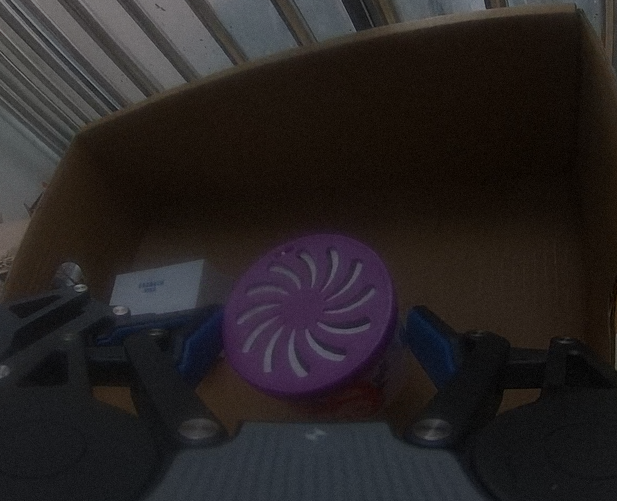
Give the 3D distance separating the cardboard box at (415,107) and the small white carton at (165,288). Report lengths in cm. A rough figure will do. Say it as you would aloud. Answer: twenty-two centimetres
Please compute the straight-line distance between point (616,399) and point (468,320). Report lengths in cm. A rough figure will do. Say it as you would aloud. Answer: seventeen centimetres
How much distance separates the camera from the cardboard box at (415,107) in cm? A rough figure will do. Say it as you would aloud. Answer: twenty-one centimetres
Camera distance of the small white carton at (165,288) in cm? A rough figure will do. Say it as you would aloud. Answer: twenty-nine centimetres
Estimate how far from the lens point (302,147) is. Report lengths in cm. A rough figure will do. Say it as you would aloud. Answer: twenty-seven centimetres
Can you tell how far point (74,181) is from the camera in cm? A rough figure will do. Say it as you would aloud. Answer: thirty-one centimetres
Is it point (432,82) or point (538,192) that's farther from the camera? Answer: point (538,192)
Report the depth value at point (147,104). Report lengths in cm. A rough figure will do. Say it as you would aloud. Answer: twenty-six centimetres
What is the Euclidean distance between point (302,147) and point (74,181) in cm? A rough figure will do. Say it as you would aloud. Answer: twenty-one centimetres
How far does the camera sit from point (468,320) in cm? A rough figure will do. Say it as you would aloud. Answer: twenty-two centimetres
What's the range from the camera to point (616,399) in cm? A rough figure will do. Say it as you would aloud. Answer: six centimetres
